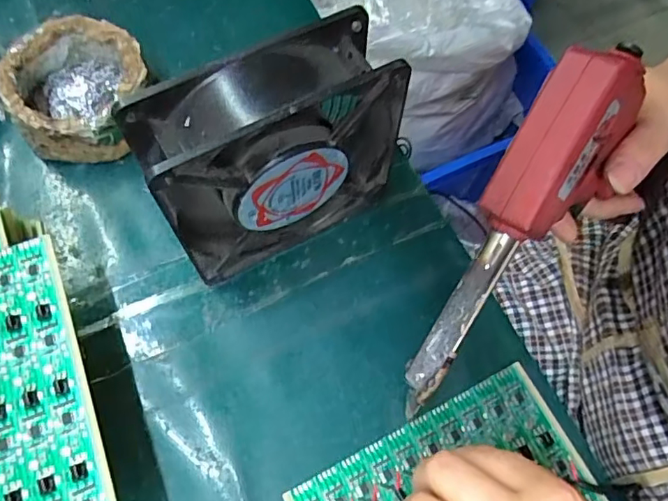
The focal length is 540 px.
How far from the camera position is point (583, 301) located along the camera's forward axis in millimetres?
417

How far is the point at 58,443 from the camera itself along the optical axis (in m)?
0.233

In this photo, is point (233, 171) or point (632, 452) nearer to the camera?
point (233, 171)

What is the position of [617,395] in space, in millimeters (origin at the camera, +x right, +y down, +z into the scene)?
(190, 97, 355)

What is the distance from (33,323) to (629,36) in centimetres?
159.6

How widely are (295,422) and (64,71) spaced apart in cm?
27.1

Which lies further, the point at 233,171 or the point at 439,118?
the point at 439,118

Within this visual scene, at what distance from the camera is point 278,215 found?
10.89 inches

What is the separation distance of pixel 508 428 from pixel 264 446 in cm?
12.8

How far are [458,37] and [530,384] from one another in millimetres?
681

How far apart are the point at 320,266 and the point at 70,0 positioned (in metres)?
0.268

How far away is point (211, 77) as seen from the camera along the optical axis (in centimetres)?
21.9

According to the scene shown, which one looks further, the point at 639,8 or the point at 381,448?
the point at 639,8

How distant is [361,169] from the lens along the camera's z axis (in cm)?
30.4

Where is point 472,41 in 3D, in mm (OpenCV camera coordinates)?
(218, -329, 836)

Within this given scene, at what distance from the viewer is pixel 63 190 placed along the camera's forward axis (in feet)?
1.083

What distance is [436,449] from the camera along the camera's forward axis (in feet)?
0.907

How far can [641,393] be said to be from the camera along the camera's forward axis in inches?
13.58

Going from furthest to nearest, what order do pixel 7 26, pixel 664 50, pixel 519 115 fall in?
pixel 664 50 > pixel 519 115 > pixel 7 26

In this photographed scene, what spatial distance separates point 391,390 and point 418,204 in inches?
4.53

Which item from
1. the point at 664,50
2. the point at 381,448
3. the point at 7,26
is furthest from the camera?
the point at 664,50

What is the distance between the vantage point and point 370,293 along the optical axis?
0.308m

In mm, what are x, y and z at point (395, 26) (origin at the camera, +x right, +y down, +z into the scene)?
(92, -335, 796)
